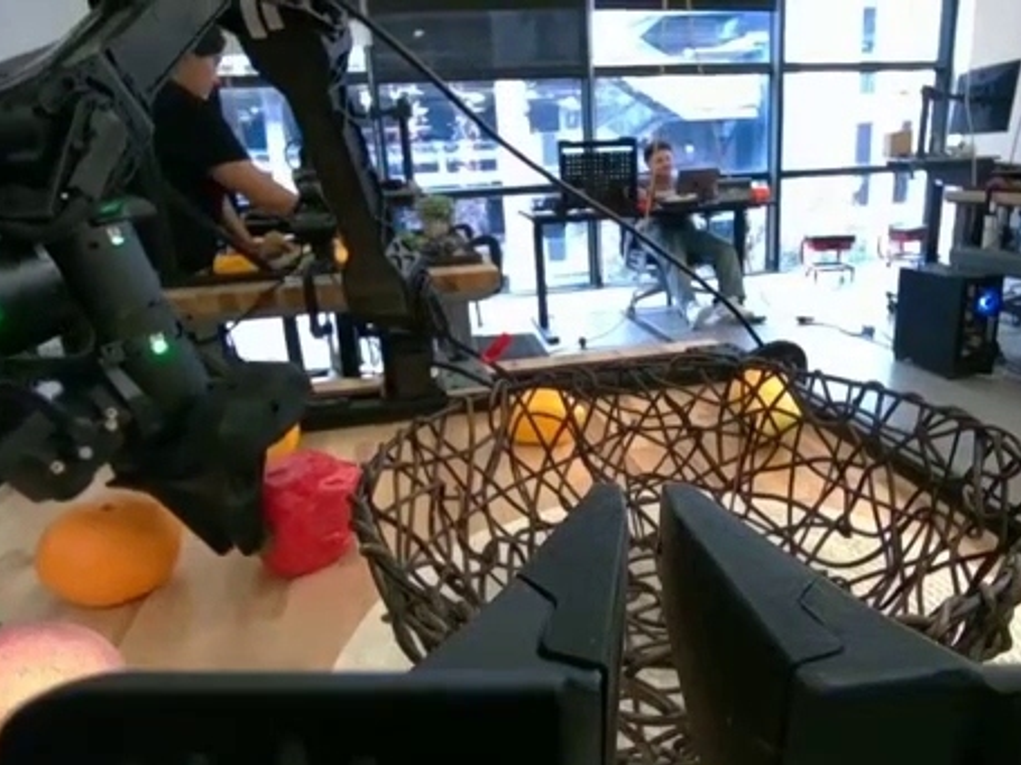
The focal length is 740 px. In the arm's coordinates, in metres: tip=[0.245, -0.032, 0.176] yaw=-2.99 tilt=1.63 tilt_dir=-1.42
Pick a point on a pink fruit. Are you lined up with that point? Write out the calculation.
Pink fruit: at (23, 660)
Spot straight below the gripper: below the image
Error right in the image ≈ -0.233 m
Error up in the image ≈ 0.142 m
Image right, in the arm's axes = (cos(yaw), sin(yaw)) = (cos(-2.99), sin(-2.99)) = (-0.989, -0.151)
Image up, in the arm's axes = (-sin(yaw), cos(yaw)) = (0.151, -0.989)
Move = error right × image right + error up × image up = -0.233 × (-0.989, -0.151) + 0.142 × (0.151, -0.989) = (0.252, -0.105) m
New position = tip + move = (0.245, -0.032) + (0.252, -0.105) = (0.497, -0.137) m
Length of the move = √(0.252² + (-0.105)²) = 0.273 m
Lined up (within 0.02 m)? 0.273 ≥ 0.02, so no
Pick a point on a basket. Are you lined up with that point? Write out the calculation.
Basket: at (891, 490)
Spot straight below the gripper: below the image
Error right in the image ≈ 0.188 m
Error up in the image ≈ 0.354 m
Image right, in the arm's axes = (cos(yaw), sin(yaw)) = (cos(-2.99), sin(-2.99)) = (-0.989, -0.151)
Image up, in the arm's axes = (-sin(yaw), cos(yaw)) = (0.151, -0.989)
Move = error right × image right + error up × image up = 0.188 × (-0.989, -0.151) + 0.354 × (0.151, -0.989) = (-0.132, -0.378) m
New position = tip + move = (0.245, -0.032) + (-0.132, -0.378) = (0.113, -0.410) m
Length of the move = √((-0.132)² + (-0.378)²) = 0.400 m
Lined up (within 0.02 m)? 0.400 ≥ 0.02, so no
